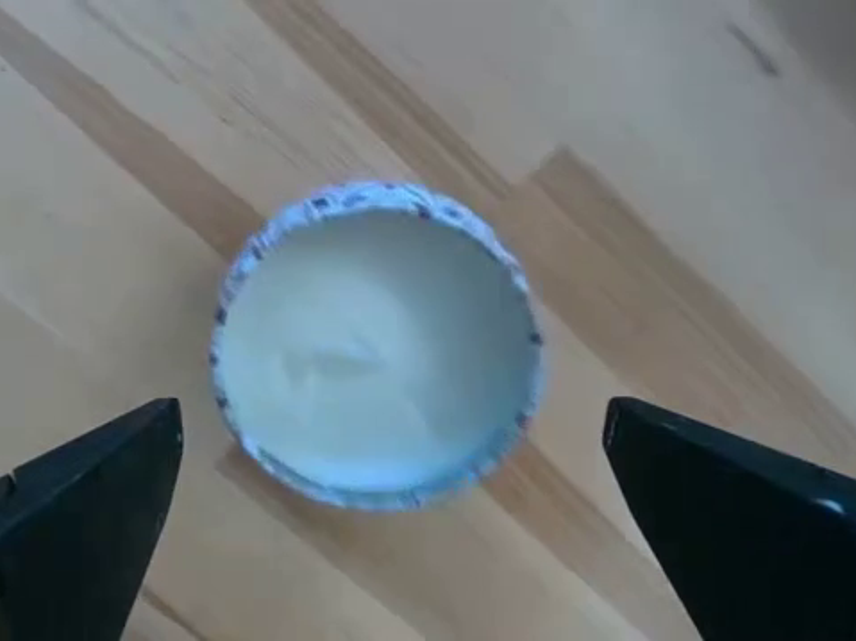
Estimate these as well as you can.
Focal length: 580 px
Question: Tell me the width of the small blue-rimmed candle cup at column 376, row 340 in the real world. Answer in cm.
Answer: 5.9cm.

